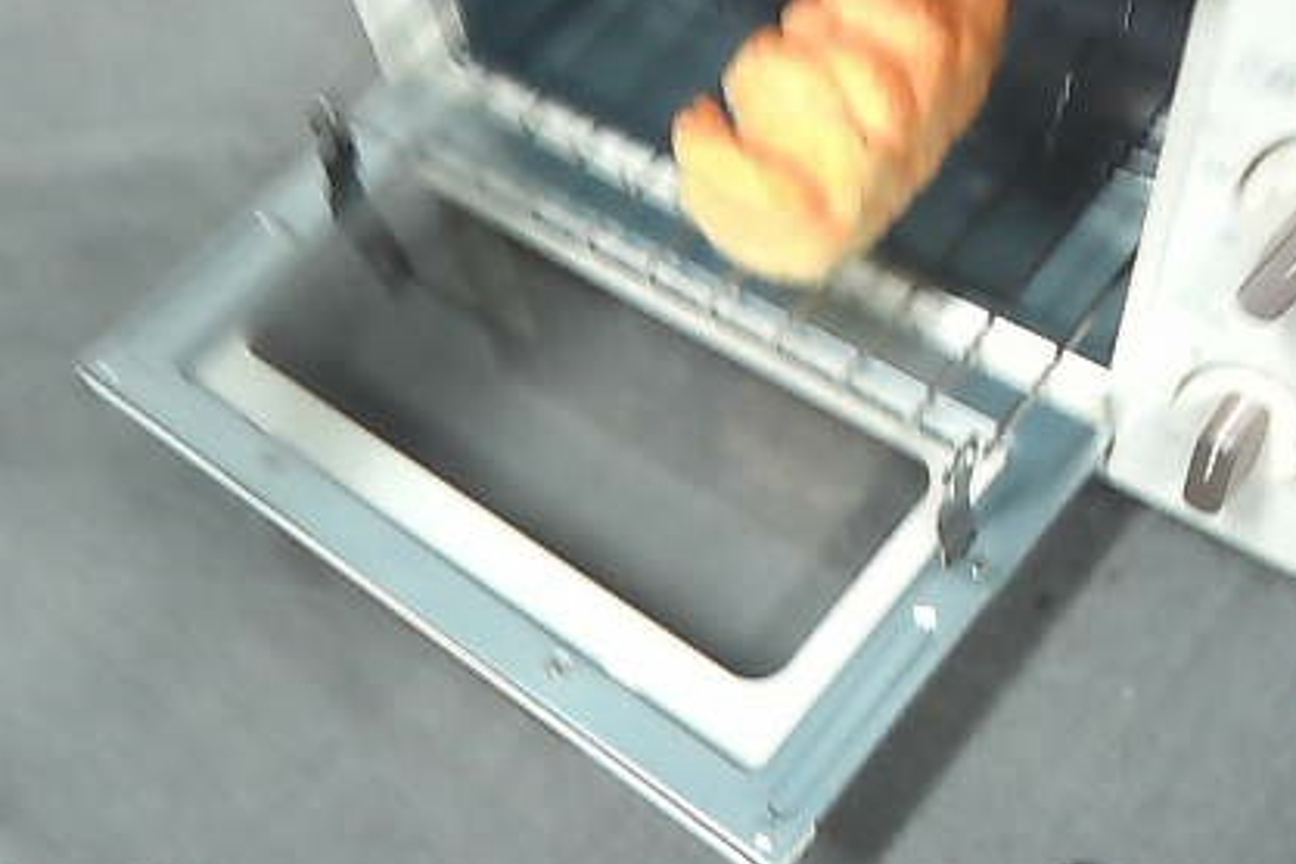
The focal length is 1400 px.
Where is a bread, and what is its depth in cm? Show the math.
Position in the image: (853, 101)
Edge pixels: (778, 29), (935, 171)
Apparent size = √((935 - 778)² + (171 - 29)²) = 212 px
True size ≈ 5.8 cm
Distance from the camera = focal length · true size / apparent size = 1400 · 5.8 / 212 = 38.3 cm
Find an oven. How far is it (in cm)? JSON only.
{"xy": [707, 505], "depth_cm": 45.8}
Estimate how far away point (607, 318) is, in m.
0.50
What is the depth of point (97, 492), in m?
0.50
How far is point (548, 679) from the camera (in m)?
0.39
